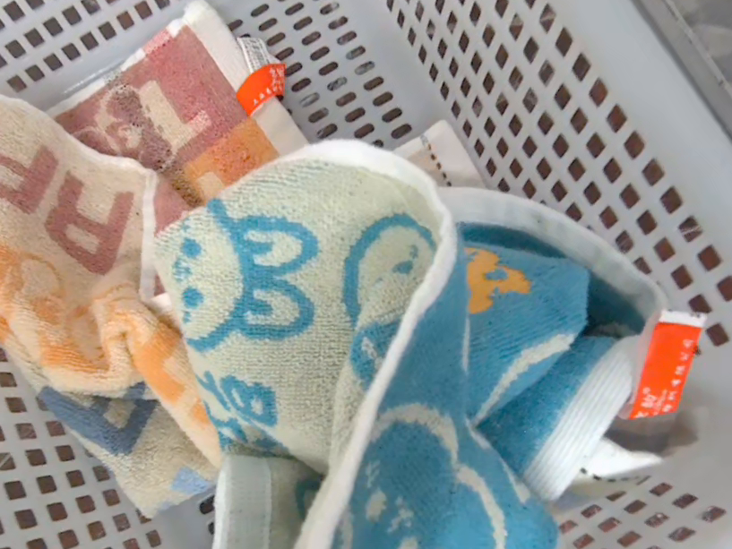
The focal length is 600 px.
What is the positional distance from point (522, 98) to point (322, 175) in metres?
0.107

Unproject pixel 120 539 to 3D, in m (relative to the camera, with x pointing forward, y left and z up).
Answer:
(0.226, 0.096, -0.098)

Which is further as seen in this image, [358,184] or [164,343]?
[164,343]

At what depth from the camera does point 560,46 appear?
22.5cm

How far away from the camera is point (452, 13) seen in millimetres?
271

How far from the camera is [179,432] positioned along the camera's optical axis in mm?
248

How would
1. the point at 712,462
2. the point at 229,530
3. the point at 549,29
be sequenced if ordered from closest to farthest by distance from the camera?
1. the point at 229,530
2. the point at 712,462
3. the point at 549,29

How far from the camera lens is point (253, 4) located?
0.335 m

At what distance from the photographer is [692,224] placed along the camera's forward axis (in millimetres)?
202

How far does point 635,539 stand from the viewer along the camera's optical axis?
0.185 metres

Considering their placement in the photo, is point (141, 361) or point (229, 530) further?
point (141, 361)

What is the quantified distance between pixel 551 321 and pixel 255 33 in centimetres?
22.2

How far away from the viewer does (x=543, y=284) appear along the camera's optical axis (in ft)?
0.641

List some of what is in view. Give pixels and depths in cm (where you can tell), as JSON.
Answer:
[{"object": "blue bunny towel", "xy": [401, 400]}, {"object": "striped towel", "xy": [65, 250], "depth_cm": 26.5}]

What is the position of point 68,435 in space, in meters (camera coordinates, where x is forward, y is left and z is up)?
(0.234, 0.119, -0.061)

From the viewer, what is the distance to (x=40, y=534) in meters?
0.197

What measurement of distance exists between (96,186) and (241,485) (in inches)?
6.95

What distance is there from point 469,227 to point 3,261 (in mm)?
175
